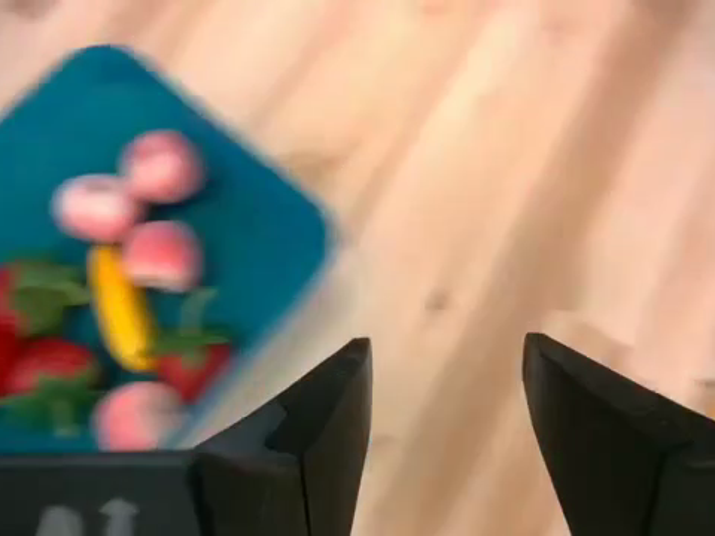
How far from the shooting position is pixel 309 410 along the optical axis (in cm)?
7.1

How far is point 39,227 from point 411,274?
0.173 metres

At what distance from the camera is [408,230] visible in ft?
0.820

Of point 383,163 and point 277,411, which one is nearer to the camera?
point 277,411

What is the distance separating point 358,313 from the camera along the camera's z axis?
24.2 cm

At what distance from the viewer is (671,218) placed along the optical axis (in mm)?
255

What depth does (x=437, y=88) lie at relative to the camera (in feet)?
0.868

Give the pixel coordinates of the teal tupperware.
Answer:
(250, 224)

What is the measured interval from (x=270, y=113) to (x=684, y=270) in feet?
0.790

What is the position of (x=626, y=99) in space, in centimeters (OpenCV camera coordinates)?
(15.7, -9.9, 26.8)

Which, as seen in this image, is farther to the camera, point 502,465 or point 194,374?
point 502,465

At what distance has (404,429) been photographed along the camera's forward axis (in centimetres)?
23.2

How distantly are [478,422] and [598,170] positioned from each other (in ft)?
0.502

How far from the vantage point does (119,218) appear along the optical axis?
0.721 feet

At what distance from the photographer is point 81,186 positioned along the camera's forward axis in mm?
218

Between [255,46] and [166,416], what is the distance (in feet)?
0.629

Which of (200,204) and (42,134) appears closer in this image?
(42,134)

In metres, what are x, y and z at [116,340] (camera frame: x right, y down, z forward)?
(-0.103, 0.031, 0.217)
